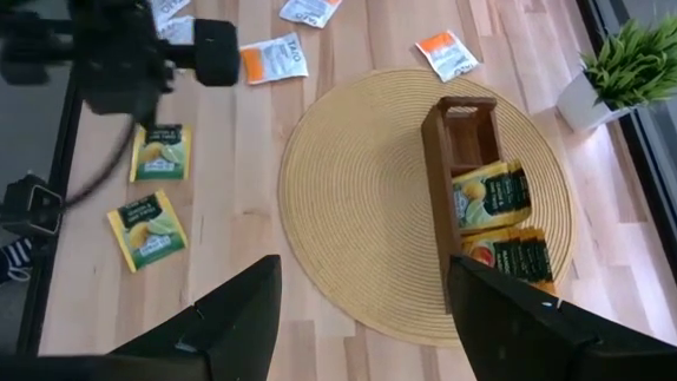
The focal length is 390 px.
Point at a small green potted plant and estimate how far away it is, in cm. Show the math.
Position in the image: (645, 64)
Opposite edges: (621, 29), (650, 103)
Apparent span = √((650 - 621)² + (103 - 29)²) = 79 px
Physical span ≈ 9.1 cm
Depth = focal length × physical span / apparent span = 390 × 9.1 / 79 = 44.9 cm
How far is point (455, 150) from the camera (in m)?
0.49
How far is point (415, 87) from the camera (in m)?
0.53
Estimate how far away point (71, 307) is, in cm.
39.1
